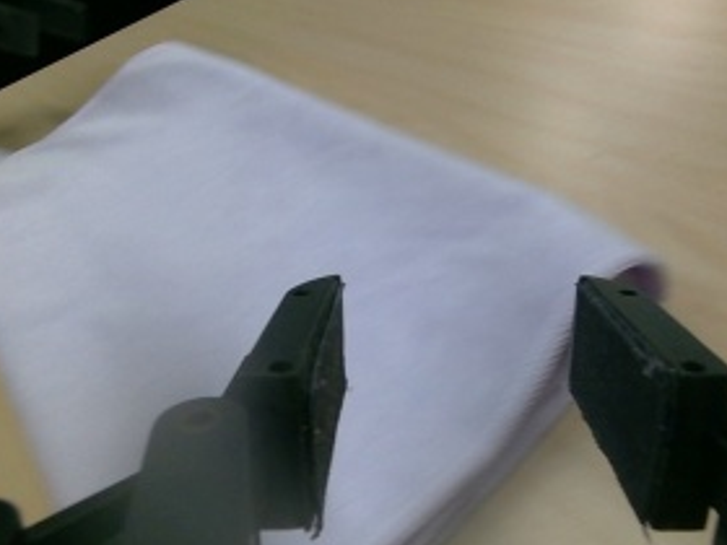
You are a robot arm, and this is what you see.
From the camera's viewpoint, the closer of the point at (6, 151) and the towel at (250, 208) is the towel at (250, 208).
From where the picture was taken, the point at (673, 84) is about 28.3 centimetres away.
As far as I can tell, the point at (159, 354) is 24.6 centimetres from the camera.
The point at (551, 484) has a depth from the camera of 16.3 centimetres.
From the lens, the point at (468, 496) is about 16.4 centimetres away.
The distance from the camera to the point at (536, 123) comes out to 29.2 centimetres.
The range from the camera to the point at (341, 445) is 19.2 centimetres.
